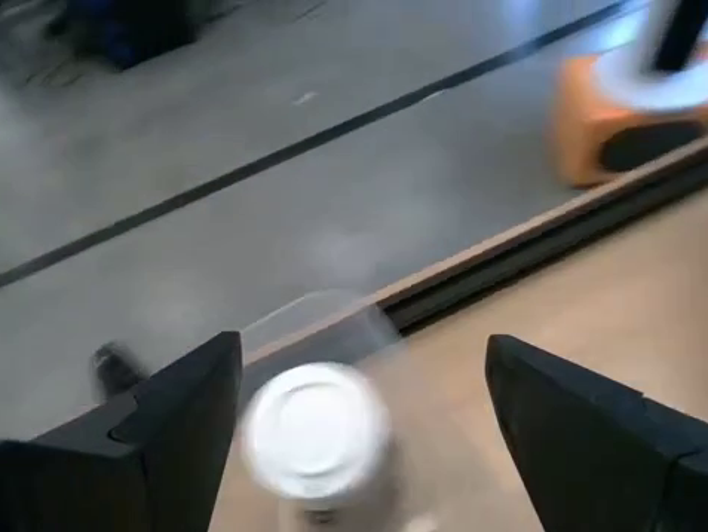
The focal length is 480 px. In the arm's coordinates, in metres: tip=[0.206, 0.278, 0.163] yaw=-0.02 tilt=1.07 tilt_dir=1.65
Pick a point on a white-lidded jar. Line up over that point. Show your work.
White-lidded jar: at (315, 431)
Where the gripper would land: (372, 446)
Error right in the image ≈ -0.018 m
Error up in the image ≈ 0.005 m
Image right, in the arm's axes = (cos(yaw), sin(yaw)) = (cos(-0.02), sin(-0.02)) = (1.000, -0.020)
Image up, in the arm's axes = (-sin(yaw), cos(yaw)) = (0.020, 1.000)
Move = error right × image right + error up × image up = -0.018 × (1.000, -0.020) + 0.005 × (0.020, 1.000) = (-0.018, 0.005) m
Goal = tip + move = (0.206, 0.278) + (-0.018, 0.005) = (0.188, 0.283) m
Distance to move = √((-0.018)² + 0.005²) = 0.019 m
Lined up to begin with (within 0.02 m)? 0.019 < 0.02, so yes
